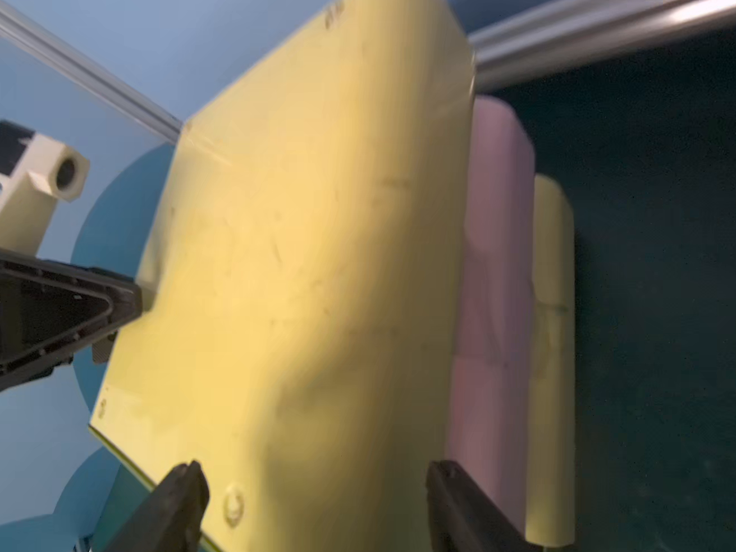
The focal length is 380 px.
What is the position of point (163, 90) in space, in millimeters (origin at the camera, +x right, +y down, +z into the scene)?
(-341, -288, 584)

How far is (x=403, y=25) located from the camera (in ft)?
0.461

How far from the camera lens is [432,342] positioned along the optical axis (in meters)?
0.130

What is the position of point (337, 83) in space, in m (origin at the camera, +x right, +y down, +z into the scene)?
(-0.012, -0.066, 0.142)

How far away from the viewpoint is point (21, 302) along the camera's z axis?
16.4 cm

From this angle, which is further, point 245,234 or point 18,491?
point 18,491

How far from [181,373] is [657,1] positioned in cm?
36.9

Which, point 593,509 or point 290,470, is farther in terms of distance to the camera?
point 593,509

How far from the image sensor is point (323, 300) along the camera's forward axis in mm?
118

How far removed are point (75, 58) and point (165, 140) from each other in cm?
18.3

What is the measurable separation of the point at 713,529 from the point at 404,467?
196 mm

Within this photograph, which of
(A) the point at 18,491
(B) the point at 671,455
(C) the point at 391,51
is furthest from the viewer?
(A) the point at 18,491

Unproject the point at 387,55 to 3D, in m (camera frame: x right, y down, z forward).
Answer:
(0.006, -0.071, 0.137)

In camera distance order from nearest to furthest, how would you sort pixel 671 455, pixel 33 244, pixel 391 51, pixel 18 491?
pixel 391 51 < pixel 33 244 < pixel 671 455 < pixel 18 491

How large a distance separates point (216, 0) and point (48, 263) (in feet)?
1.195

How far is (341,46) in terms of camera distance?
0.146m

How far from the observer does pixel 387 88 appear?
13.4 centimetres

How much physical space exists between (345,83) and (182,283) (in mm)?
116

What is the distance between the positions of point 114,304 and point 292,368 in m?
0.133

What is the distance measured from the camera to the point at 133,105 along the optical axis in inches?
24.03

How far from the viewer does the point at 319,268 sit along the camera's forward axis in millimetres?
121

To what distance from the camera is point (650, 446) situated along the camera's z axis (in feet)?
0.789

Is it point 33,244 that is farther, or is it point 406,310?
point 33,244
